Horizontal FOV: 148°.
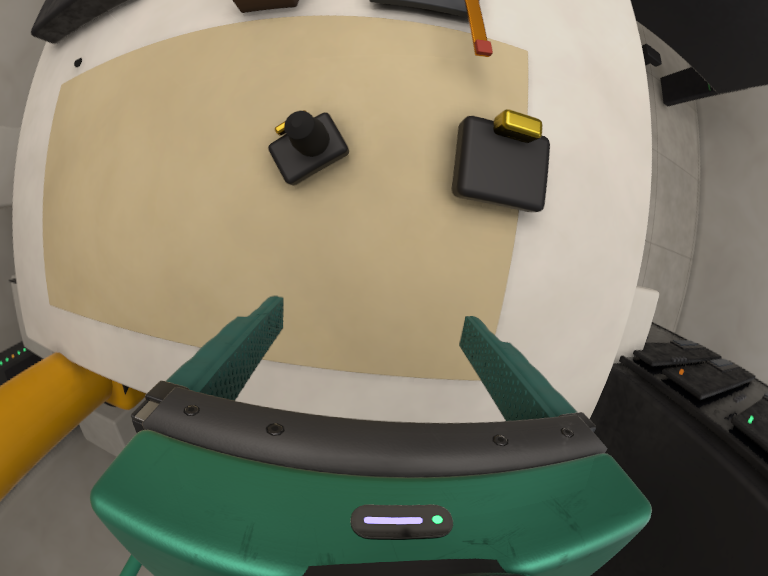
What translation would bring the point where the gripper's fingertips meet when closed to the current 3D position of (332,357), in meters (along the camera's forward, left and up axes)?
(0.268, 0.078, -0.090)

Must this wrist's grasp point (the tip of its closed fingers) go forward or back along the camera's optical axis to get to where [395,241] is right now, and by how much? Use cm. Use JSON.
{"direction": "forward", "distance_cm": 22.6}

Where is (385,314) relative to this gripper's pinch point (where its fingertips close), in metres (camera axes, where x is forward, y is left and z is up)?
(0.253, -0.009, -0.017)

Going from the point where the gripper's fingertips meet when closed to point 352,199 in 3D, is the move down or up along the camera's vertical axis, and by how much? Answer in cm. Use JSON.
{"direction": "up", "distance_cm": 15.3}

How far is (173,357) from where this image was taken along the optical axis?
480 millimetres

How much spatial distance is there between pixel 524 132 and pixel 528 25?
0.969ft

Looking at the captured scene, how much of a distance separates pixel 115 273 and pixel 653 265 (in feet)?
8.039

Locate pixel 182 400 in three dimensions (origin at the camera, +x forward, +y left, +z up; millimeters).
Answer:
(65, 55, -31)

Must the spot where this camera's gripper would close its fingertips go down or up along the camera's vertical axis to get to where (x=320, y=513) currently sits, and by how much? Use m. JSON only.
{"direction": "down", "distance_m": 0.017}

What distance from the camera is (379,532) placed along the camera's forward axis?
0.131 ft

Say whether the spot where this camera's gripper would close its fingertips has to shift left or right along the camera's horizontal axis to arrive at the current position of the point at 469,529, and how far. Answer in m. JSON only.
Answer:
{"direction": "right", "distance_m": 0.023}

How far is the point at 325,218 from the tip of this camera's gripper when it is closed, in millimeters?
261

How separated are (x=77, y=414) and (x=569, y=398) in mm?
1262

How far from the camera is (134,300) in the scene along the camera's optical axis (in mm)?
441

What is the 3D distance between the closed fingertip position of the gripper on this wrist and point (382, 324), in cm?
25.9

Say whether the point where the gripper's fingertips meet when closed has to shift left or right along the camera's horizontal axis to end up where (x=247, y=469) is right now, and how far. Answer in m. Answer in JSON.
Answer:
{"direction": "left", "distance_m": 0.021}

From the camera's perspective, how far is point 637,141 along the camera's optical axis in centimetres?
39.8

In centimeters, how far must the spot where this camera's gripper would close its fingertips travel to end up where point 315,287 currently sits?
26.0

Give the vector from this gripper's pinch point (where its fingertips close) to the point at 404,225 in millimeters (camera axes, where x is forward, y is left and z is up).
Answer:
(221, -37, 116)

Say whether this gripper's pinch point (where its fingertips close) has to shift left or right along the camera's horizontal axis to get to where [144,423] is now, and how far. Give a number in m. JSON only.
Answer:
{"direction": "left", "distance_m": 0.053}
